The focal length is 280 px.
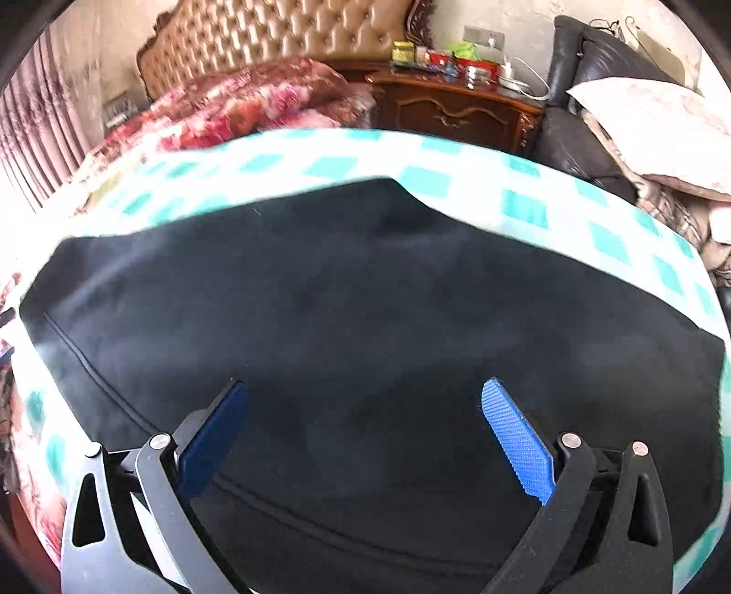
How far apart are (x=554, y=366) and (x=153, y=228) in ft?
1.228

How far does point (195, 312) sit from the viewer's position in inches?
7.10

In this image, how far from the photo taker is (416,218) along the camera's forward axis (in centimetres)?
20.2

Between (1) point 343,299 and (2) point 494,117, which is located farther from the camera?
(2) point 494,117

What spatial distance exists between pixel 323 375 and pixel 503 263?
0.140 meters

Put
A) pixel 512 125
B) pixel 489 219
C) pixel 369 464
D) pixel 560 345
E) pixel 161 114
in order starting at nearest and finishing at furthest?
pixel 369 464
pixel 560 345
pixel 489 219
pixel 512 125
pixel 161 114

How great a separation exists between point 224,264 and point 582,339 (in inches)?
10.53

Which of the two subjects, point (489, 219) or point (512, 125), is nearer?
point (489, 219)

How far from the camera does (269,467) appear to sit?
0.401ft

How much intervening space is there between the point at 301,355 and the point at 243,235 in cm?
11.7

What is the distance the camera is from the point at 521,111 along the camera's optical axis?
0.633 metres

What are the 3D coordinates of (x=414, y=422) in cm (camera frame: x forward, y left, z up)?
(13.0, -2.3, -5.8)

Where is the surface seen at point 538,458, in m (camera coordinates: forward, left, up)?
(0.062, -0.050, -0.045)

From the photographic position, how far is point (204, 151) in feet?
1.459

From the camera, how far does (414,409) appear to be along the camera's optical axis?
5.30 inches

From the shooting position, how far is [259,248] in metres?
0.202

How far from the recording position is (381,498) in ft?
0.362

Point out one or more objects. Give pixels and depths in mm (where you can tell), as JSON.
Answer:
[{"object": "tufted tan headboard", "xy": [283, 41]}, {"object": "dark wooden nightstand", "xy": [457, 109], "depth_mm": 707}, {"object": "black pants", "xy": [365, 297], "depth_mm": 179}]
